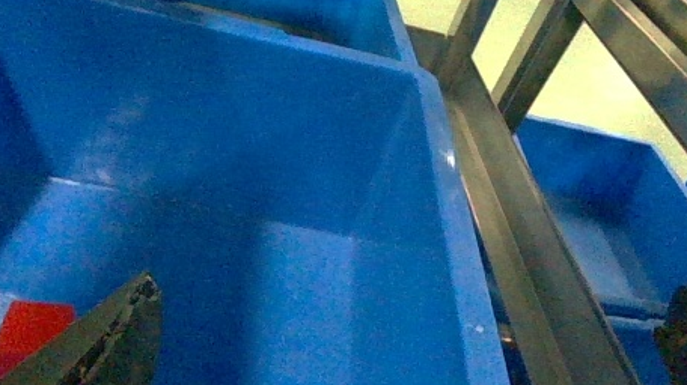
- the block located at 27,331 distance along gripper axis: 16.9cm.
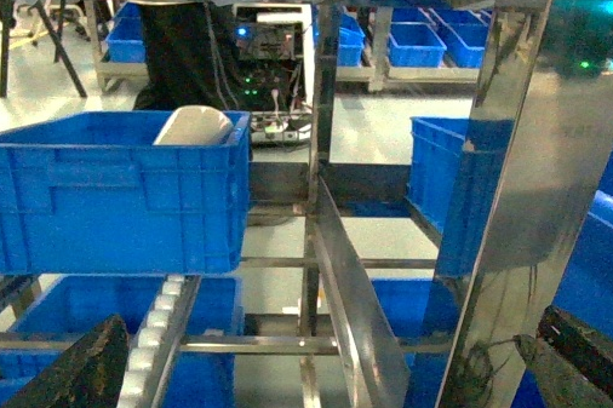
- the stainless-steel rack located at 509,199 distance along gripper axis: 8.1cm.
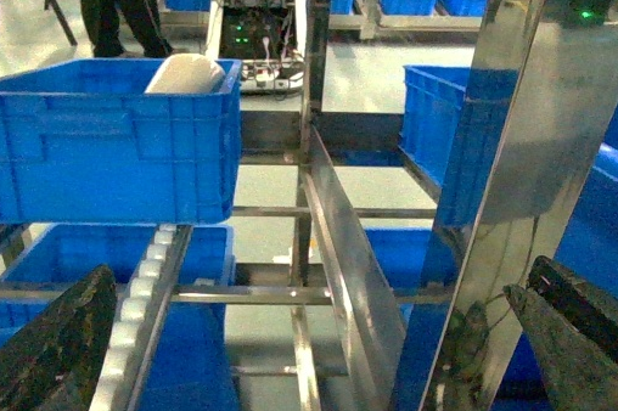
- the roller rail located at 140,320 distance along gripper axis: 24.3cm.
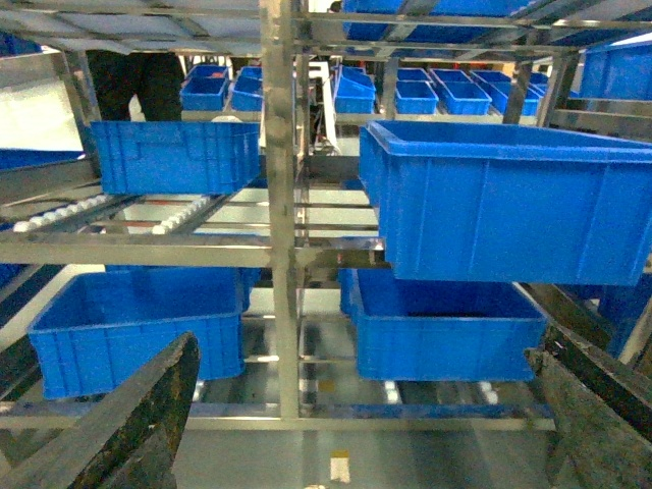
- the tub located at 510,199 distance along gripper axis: 37.3cm.
